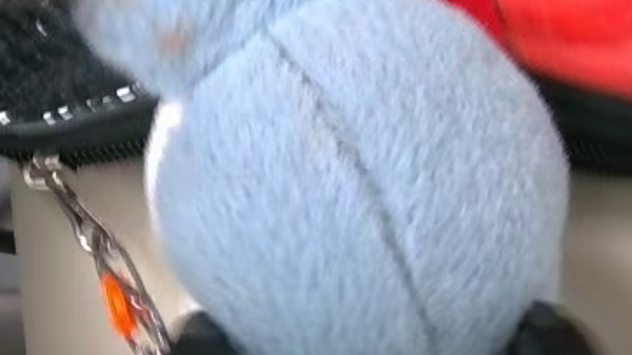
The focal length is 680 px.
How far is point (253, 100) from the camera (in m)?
0.077
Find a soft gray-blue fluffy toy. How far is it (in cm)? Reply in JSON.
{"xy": [338, 235], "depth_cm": 7.4}
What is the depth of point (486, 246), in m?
0.077
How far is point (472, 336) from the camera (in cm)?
7.8
